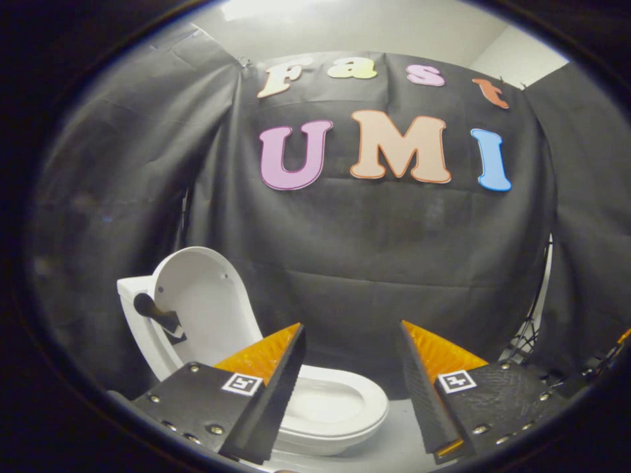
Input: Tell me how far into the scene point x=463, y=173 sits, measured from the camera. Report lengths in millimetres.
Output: 595 millimetres
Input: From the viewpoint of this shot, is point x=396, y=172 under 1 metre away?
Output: Yes
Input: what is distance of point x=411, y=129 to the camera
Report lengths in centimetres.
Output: 63.3 centimetres
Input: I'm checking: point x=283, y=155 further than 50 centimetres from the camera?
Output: Yes
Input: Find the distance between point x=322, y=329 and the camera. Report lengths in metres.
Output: 0.731 metres
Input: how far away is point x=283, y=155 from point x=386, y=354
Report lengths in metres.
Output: 0.960 metres
